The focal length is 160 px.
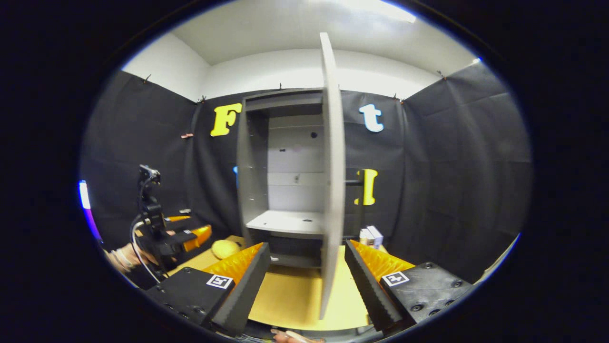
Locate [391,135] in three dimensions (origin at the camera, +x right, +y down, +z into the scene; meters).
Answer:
(0.645, -0.339, 0.975)

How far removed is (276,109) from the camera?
24.95 inches

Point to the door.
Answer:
(332, 190)

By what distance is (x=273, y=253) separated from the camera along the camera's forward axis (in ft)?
2.06

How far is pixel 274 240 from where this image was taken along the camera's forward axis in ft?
2.45

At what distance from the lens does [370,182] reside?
987mm

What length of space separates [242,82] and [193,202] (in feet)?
4.14

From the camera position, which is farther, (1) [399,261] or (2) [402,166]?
(2) [402,166]

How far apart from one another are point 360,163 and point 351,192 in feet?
0.75

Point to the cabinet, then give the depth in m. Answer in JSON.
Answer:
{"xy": [285, 166], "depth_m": 0.793}

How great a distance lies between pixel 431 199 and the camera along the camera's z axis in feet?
2.34

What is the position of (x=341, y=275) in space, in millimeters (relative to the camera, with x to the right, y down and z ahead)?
(170, 539, 563)

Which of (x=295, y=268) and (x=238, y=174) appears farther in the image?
(x=295, y=268)

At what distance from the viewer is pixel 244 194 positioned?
57.5 centimetres

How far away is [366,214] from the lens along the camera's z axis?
99.3 centimetres

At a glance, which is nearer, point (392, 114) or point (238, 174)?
point (238, 174)

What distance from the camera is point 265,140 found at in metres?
0.78

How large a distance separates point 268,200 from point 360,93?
3.682ft

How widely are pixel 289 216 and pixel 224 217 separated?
0.62m
